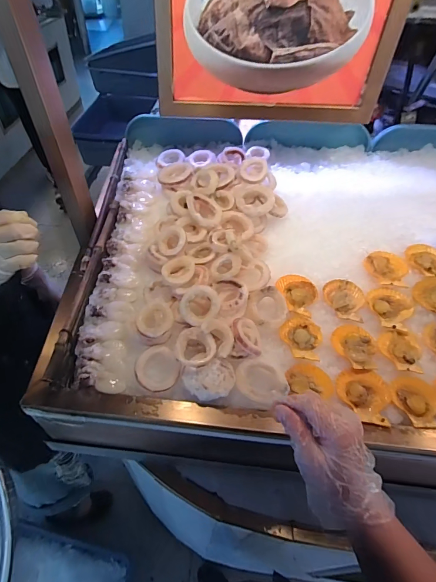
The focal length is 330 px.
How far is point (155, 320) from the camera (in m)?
0.47
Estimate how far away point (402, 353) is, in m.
0.46
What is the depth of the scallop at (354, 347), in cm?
47.5
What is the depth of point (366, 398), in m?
0.43
